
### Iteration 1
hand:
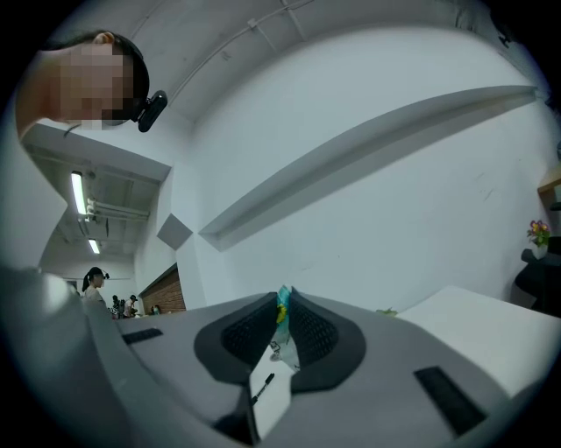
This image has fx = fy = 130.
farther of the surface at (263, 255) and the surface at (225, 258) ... surface at (225, 258)
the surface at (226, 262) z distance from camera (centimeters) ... 89.4
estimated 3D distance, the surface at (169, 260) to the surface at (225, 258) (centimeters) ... 91.5
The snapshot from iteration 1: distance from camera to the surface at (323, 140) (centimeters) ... 49.0

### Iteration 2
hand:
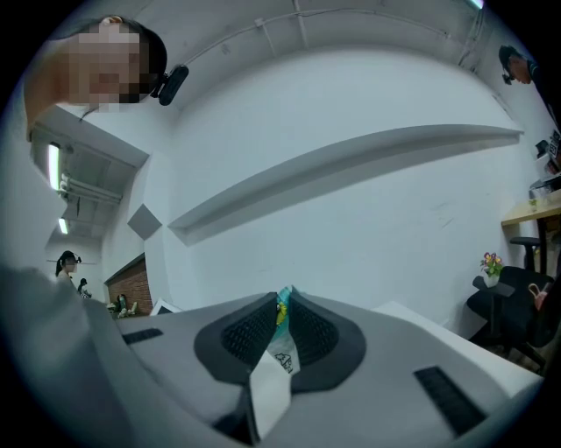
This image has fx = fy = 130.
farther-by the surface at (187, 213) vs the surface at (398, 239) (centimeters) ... 21.4
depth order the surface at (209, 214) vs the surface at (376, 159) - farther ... surface at (209, 214)
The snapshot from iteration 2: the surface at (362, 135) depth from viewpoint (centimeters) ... 48.4
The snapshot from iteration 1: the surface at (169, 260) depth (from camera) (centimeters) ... 119.6

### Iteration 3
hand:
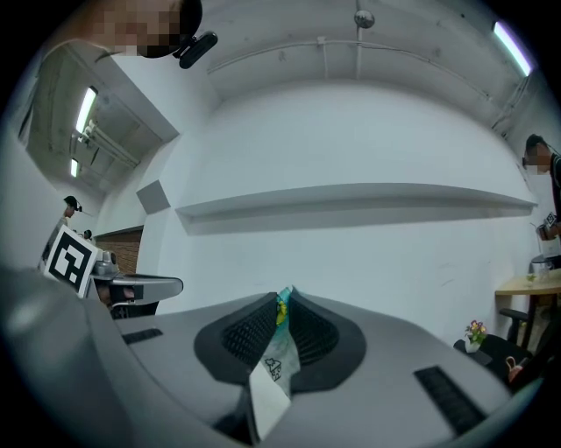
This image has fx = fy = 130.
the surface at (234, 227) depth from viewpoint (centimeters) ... 79.4
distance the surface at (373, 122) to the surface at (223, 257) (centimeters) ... 132.1
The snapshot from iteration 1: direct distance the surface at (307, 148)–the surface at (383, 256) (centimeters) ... 56.8
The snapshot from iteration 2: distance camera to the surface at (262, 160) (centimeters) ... 60.3
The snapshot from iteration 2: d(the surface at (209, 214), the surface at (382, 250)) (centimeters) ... 103.8
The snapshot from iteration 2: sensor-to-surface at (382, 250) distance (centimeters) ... 53.2
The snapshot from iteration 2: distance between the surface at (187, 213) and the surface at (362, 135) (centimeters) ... 105.7
